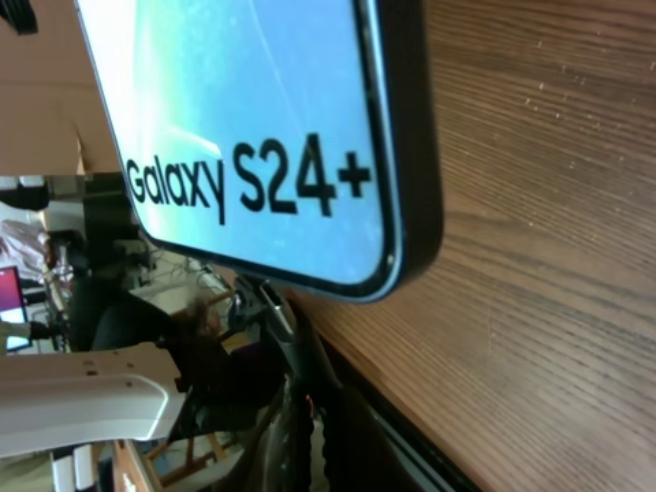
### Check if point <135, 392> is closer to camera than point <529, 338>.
no

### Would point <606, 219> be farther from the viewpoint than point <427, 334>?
no

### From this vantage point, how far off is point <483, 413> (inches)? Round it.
The camera is 13in from point <483, 413>.

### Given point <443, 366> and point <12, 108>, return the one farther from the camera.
Point <12, 108> is more distant.

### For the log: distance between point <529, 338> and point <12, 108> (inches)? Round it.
About 31in, straight-line.

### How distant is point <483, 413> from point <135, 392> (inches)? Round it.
The distance is about 10in.

